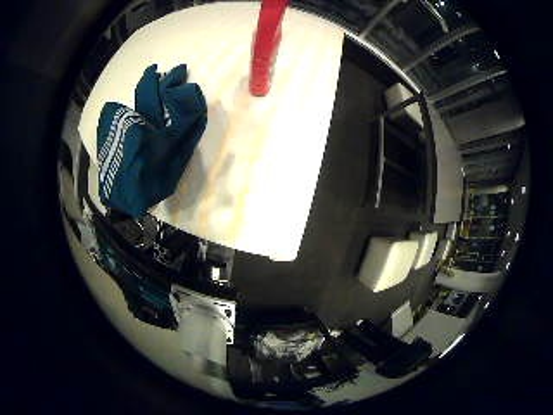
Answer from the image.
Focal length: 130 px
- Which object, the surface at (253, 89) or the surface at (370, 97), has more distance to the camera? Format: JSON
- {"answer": "surface at (370, 97)"}
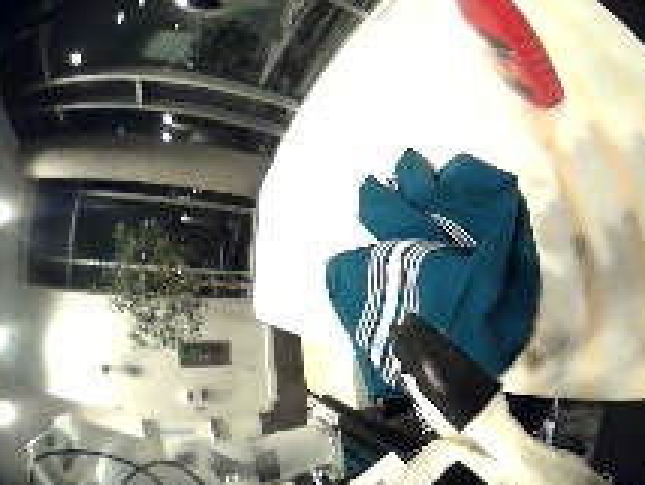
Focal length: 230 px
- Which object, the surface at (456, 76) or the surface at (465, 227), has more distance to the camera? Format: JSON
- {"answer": "surface at (456, 76)"}
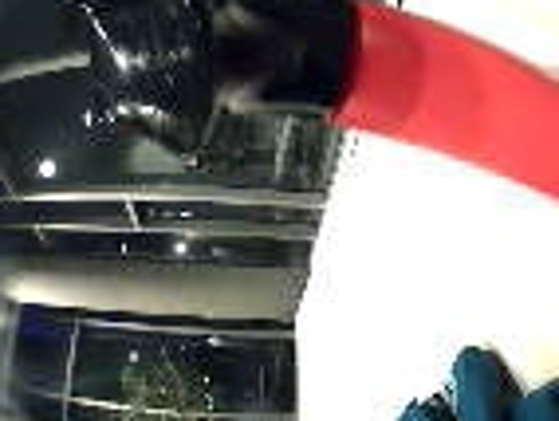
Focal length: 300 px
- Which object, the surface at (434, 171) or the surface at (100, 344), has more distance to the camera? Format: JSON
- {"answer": "surface at (100, 344)"}
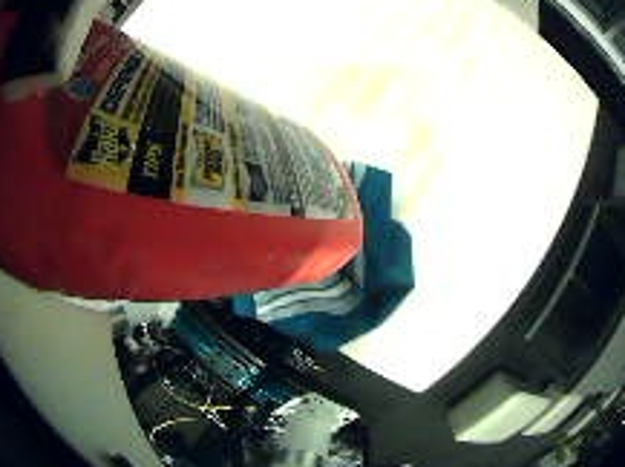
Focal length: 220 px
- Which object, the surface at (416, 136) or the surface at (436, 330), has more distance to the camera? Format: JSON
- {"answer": "surface at (436, 330)"}
